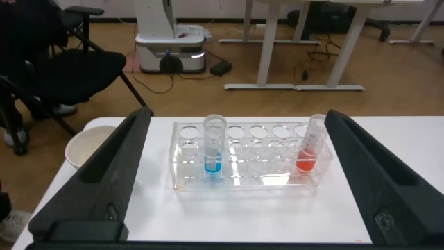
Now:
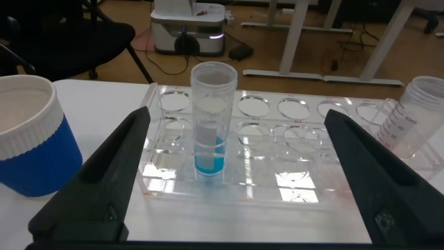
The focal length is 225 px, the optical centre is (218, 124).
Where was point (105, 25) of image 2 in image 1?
[98, 55]
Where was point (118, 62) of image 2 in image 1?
hidden
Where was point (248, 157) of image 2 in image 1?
[234, 161]
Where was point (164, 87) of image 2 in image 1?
[182, 124]
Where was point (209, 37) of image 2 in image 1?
[191, 56]
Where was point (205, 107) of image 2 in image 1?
[211, 138]
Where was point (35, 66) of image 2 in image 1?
[40, 98]
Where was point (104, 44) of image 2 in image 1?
[100, 73]
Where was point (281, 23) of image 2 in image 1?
[255, 38]
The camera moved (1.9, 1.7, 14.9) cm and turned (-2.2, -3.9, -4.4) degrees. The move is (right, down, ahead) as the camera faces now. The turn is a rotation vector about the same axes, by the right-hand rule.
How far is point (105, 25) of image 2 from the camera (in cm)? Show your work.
Same point in image 1: (98, 55)
Lens distortion: small
Without the rotation = (98, 55) rotated by (2.2, 3.9, 4.4) degrees = (121, 40)
Disparity in x = 121 - 105 = 16 px
Pixels from centre = 121 - 218 = -97 px
Depth = (focal length * move right - pixels from centre * move ahead) / disparity = (225 * 1.9 - (-97) * 14.9) / 16 = (427.5 - (-1445.3)) / 16 = 1872.8 / 16 = 117.0 cm
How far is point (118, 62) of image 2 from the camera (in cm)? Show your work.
Same point in image 1: hidden, so can't triangulate
Depth ~ 174.4 cm
